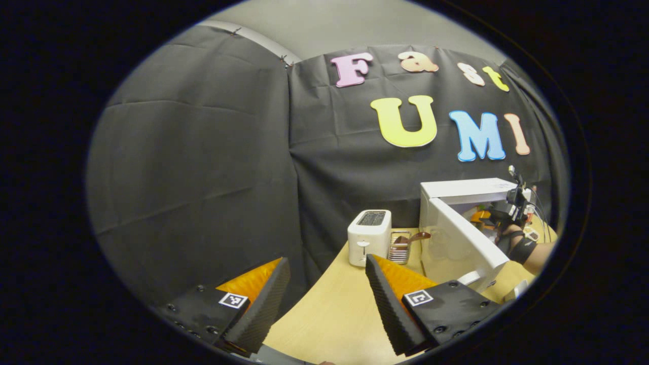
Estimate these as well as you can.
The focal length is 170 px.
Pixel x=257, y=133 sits 26.7 inches from the camera.
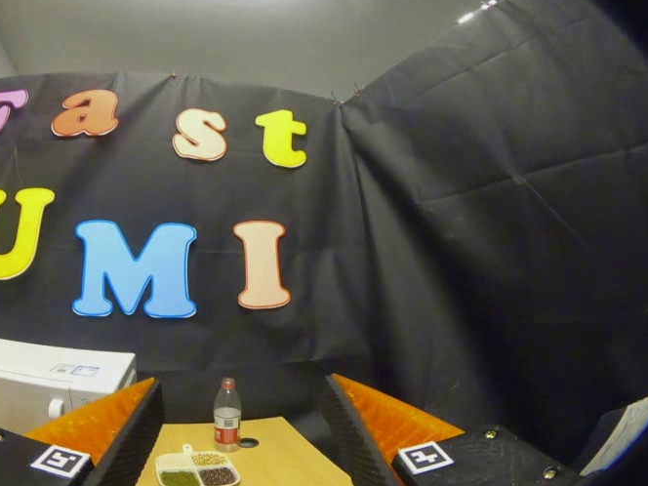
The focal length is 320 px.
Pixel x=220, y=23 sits 58.8 inches from the camera.
